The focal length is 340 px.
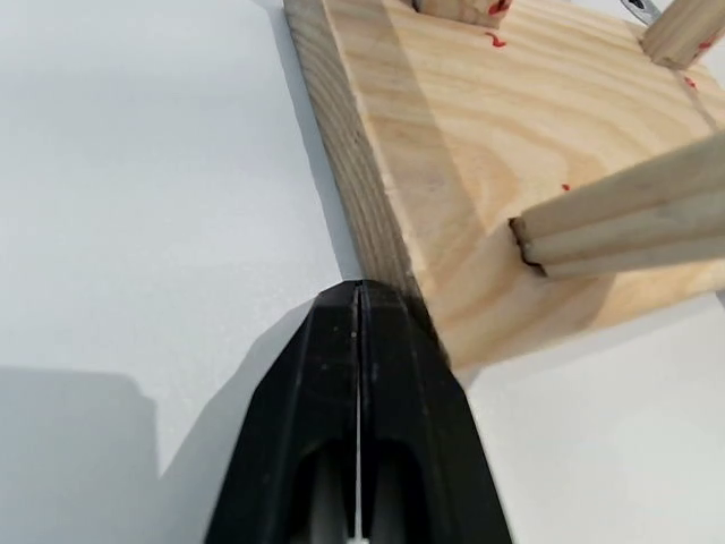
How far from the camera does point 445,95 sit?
116 millimetres

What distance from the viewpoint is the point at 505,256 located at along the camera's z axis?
96 mm

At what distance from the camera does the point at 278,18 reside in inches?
5.71

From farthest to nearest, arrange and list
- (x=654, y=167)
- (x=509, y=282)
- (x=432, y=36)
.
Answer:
(x=432, y=36) > (x=509, y=282) > (x=654, y=167)

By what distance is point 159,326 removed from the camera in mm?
87

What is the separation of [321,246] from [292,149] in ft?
0.126

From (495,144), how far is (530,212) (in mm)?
33

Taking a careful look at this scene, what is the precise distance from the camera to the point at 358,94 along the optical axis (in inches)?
4.05

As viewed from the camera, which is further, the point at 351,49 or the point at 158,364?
the point at 351,49

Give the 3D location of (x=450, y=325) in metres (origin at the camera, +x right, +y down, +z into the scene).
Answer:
(0.021, 0.011, 0.081)

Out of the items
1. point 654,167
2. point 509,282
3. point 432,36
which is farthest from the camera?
point 432,36

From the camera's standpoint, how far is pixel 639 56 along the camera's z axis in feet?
0.598

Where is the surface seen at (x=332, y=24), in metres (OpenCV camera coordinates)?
(-0.009, -0.083, 0.111)

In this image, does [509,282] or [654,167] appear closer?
[654,167]

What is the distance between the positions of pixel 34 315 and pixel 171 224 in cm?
3.7

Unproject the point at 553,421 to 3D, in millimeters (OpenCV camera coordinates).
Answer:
(62, 45, 111)

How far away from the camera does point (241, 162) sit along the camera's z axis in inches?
4.39

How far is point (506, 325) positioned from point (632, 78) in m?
0.167

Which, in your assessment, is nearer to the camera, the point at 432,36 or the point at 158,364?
the point at 158,364

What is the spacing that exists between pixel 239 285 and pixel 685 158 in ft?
0.336

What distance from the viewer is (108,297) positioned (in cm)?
8.6

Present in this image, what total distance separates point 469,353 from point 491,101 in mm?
94

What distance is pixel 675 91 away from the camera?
18.0 centimetres
